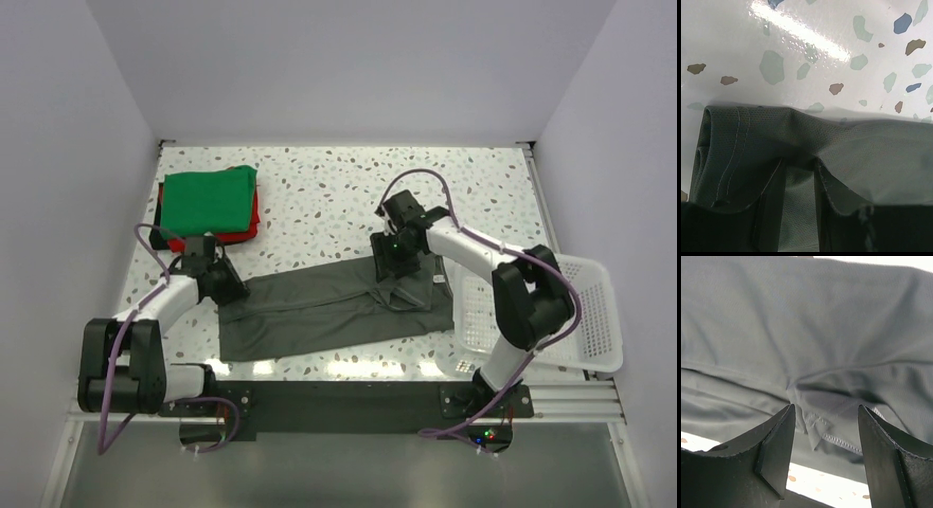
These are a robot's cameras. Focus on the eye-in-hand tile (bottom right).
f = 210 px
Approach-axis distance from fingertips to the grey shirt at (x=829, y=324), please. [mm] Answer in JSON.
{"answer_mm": 56}
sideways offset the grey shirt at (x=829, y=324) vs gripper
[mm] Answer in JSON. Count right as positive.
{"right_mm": 2}
